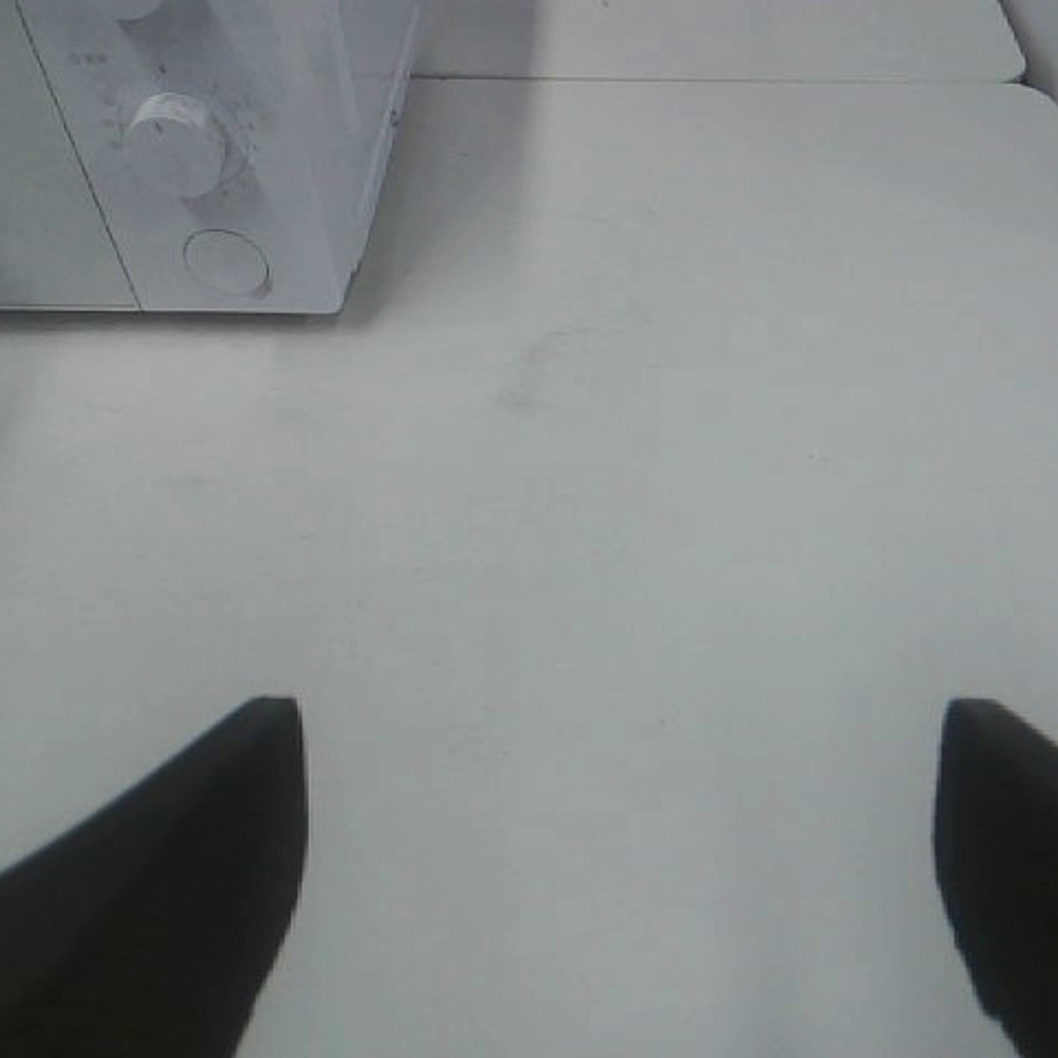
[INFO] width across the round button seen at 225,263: 4 centimeters
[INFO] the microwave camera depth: 44 centimeters
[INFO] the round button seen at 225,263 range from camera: 49 centimeters
